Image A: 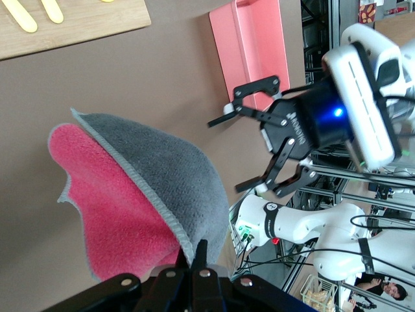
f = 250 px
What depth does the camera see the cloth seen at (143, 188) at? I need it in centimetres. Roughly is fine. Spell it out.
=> fifteen centimetres
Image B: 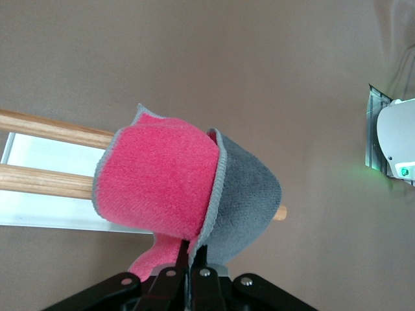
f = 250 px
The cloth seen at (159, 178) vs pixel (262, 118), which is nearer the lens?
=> the cloth seen at (159, 178)
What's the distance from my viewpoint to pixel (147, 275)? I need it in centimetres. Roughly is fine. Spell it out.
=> fifteen centimetres
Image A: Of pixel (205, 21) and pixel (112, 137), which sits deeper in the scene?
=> pixel (205, 21)
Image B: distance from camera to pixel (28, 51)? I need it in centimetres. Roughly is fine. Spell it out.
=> twenty-seven centimetres
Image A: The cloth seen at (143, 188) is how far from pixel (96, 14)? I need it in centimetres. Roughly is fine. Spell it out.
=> forty-eight centimetres
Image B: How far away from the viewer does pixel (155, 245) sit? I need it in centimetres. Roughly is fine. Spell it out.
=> seventeen centimetres
